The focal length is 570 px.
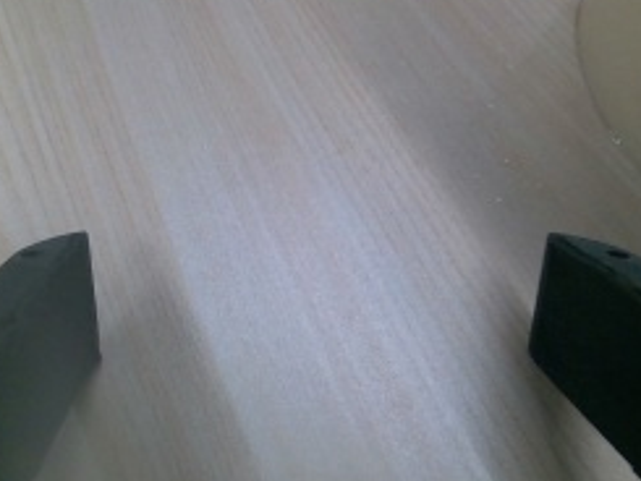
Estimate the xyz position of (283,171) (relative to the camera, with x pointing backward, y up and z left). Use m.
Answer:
(-0.123, 0.015, 0.008)

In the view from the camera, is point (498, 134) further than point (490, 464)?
Yes

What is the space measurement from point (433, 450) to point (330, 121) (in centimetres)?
7.2

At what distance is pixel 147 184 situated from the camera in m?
0.118

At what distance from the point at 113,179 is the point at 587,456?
103 millimetres

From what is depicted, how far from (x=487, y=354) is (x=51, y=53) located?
0.397 ft

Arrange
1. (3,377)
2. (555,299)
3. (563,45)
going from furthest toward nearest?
1. (563,45)
2. (555,299)
3. (3,377)

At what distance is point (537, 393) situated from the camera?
105mm

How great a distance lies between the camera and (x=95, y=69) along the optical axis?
0.133m

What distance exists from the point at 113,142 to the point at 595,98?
0.112 meters

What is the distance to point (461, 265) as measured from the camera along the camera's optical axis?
0.116 metres

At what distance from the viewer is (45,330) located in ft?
0.231

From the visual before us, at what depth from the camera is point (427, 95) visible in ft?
0.448

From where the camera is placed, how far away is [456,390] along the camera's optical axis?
0.104m

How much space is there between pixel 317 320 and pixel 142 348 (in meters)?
0.033

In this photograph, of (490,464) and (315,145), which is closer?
(490,464)

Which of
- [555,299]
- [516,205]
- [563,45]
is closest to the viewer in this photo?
[555,299]

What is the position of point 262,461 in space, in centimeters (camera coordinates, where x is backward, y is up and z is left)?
(-9.5, -3.7, 1.0)

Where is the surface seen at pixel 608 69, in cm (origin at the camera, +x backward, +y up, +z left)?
(-13.3, 3.9, -6.4)

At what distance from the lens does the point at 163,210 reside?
116mm

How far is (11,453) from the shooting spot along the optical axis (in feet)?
0.198

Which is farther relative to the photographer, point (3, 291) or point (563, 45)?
point (563, 45)
